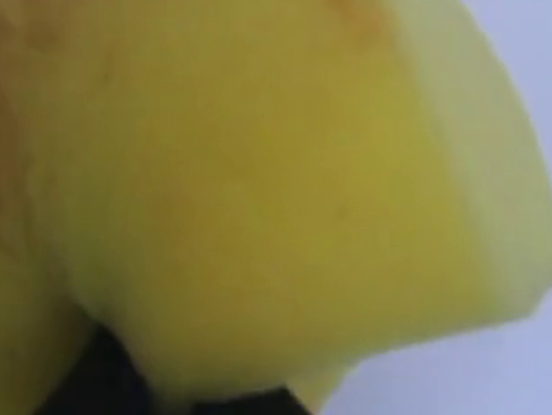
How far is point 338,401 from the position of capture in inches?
8.01

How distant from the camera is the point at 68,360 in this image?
11.6 centimetres

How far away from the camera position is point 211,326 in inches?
3.96

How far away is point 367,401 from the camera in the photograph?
0.653ft

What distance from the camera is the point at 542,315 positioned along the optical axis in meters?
0.19

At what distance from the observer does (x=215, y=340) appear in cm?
10.3
